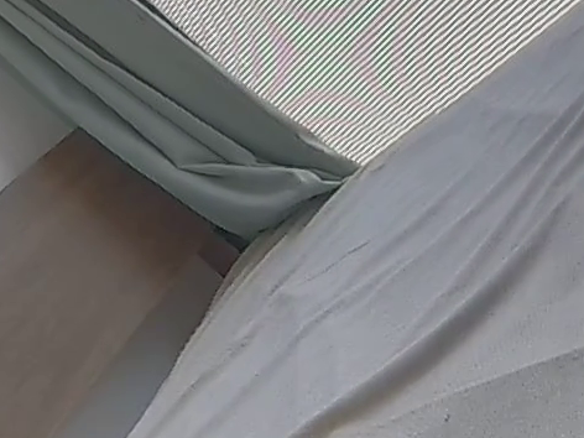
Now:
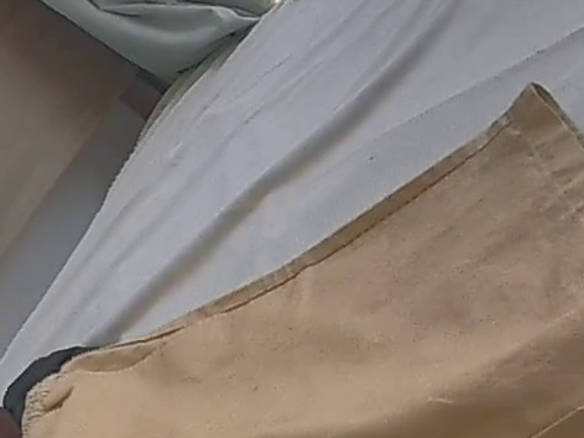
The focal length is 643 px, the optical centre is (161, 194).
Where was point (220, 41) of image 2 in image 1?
[301, 204]
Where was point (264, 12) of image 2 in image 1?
[347, 177]
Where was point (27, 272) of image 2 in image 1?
[90, 437]
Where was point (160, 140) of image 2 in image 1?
[234, 310]
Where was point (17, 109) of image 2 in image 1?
[91, 265]
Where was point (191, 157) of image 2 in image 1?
[262, 344]
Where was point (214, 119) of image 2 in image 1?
[289, 301]
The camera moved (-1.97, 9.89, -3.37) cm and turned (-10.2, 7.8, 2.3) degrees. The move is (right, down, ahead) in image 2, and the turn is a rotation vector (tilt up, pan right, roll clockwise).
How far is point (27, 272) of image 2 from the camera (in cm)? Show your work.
Match in image 1: (90, 437)
Lens distortion: too large to triangulate
Depth ~ 119.5 cm
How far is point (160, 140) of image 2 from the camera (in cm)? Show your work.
Match in image 1: (234, 310)
Lens distortion: small
Without the rotation = (234, 310) rotated by (10.2, -7.8, -2.3) degrees = (148, 193)
Shift in y = 193 - 140 = 53 px
Pixels from centre = 193 - 194 = -1 px
Depth = (focal length * move down - pixels from centre * move ahead) / shift = (643 * 9.89 - (-1) * (-3.37)) / 53 = (6359.27 - 3.37) / 53 = 6355.9 / 53 = 119.9 cm
